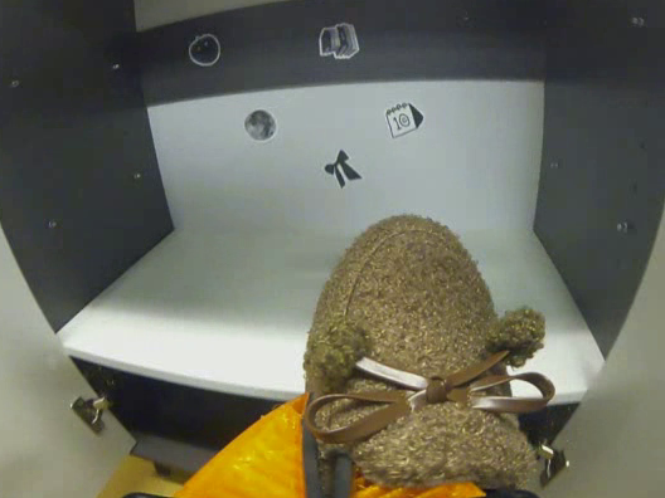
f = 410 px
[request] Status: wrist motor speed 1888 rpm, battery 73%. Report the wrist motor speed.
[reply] The wrist motor speed is 1888 rpm.
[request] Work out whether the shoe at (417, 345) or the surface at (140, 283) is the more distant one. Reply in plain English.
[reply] When the shoe at (417, 345) and the surface at (140, 283) are compared by camera distance, the farther is the surface at (140, 283).
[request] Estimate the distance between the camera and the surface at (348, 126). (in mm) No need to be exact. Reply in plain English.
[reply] The surface at (348, 126) has a depth from the camera of 448 millimeters.
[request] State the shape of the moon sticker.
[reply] Round, like a full disc.
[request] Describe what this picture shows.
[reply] A fuzzy brown shoe with a bow is held by an orange gripper in front of an open cabinet with a white shelf and several stickers on its back.
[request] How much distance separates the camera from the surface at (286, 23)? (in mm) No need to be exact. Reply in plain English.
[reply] The camera is separated from the surface at (286, 23) by 391 millimeters.
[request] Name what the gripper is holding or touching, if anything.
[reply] A fuzzy brown shoe.
